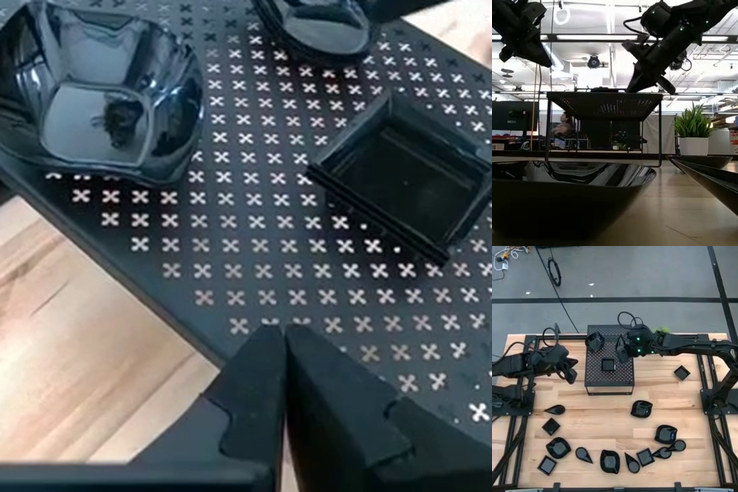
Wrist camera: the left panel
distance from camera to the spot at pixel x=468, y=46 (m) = 0.540
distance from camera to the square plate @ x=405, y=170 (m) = 0.235
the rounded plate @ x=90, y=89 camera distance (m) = 0.244
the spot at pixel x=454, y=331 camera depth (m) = 0.210
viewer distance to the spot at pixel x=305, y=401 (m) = 0.082
